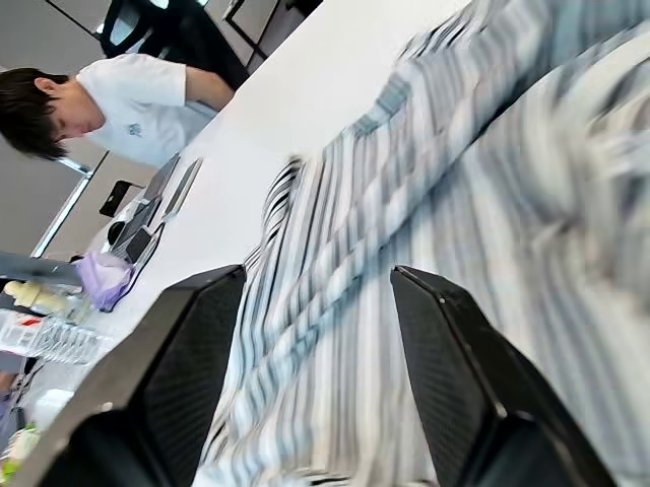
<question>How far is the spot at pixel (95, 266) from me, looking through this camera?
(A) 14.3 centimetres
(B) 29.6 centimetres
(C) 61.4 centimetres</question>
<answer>C</answer>
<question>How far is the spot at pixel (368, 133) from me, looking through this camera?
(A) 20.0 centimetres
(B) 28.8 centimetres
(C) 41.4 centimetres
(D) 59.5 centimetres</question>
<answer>B</answer>
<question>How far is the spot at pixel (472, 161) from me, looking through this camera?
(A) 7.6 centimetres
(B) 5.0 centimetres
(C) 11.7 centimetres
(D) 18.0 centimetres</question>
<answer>D</answer>
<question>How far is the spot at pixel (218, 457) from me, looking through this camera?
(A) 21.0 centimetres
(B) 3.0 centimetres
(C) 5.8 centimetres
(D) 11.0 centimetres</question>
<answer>A</answer>
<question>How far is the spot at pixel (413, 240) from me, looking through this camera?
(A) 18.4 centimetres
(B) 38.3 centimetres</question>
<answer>A</answer>
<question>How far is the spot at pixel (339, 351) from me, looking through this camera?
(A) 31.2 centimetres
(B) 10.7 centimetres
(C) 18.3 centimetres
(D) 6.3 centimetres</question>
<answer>C</answer>
